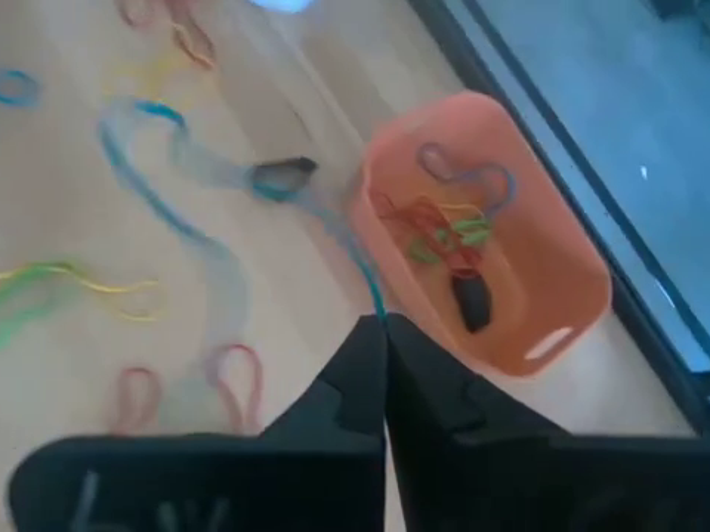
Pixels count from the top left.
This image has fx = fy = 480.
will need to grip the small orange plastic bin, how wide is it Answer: 156 mm
